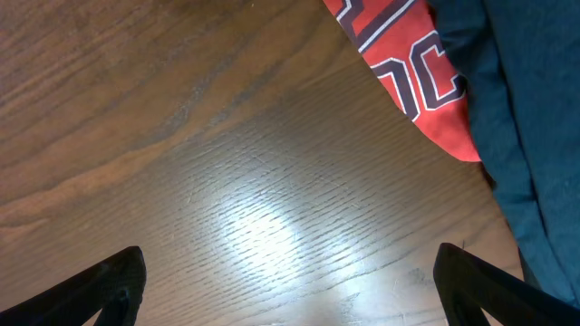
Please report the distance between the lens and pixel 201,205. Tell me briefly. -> Somewhere near 0.227 m.
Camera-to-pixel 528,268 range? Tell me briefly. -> Estimated at 0.241 m.
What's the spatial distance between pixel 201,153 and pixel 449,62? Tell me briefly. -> roughly 0.176 m
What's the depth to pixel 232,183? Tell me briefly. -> Somewhere near 0.222 m.
